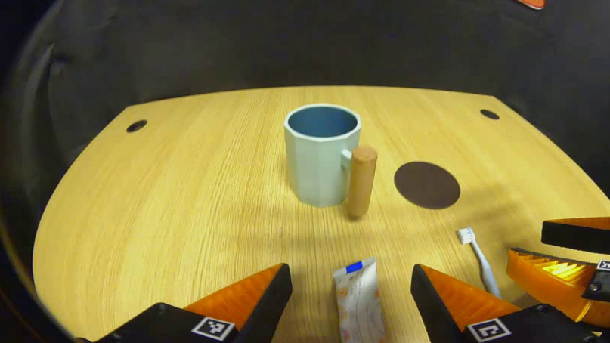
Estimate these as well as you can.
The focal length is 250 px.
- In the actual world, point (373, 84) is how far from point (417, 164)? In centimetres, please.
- ~34.6 cm
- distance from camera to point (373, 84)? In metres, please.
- ~0.560 m
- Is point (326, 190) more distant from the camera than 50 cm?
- no
